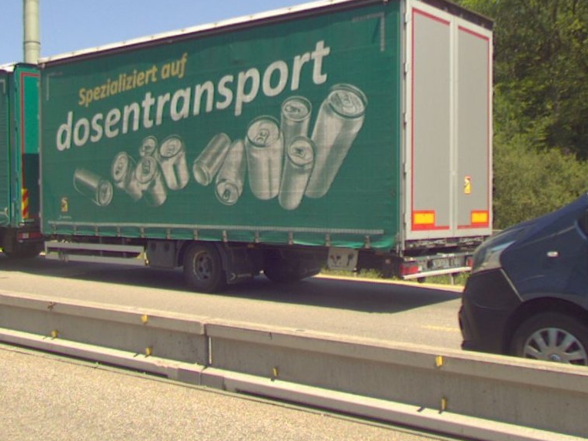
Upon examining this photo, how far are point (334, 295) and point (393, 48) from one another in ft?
12.9

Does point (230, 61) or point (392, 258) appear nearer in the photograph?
point (392, 258)

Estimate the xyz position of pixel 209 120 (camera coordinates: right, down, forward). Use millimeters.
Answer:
(-1264, -1456, 11360)

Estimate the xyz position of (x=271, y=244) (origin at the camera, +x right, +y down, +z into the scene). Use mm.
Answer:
(-324, 325, 10734)

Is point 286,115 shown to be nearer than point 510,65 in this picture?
No

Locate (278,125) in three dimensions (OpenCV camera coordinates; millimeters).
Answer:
(-219, -1282, 10570)

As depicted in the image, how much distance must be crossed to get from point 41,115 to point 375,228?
7.49 metres

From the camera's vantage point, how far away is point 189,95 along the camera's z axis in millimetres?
11597

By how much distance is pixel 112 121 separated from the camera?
12794mm

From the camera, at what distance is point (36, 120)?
14.1 metres

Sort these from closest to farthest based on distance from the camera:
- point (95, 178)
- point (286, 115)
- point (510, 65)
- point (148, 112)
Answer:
point (510, 65)
point (286, 115)
point (148, 112)
point (95, 178)

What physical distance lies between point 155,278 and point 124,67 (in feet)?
12.9

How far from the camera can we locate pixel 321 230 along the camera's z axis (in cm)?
1015

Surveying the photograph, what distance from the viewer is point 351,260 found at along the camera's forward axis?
10899 mm

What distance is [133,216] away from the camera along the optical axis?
41.0 feet

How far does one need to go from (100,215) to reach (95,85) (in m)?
2.18

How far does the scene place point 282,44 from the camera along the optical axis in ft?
34.4

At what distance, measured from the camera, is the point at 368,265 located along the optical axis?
10803 mm

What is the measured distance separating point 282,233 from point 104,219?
393cm

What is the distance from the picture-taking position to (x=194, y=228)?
38.4ft

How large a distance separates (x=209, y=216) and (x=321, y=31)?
3144 millimetres

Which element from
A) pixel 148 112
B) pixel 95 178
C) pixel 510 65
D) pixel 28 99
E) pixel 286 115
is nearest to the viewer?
pixel 510 65

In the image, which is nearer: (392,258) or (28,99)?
(392,258)
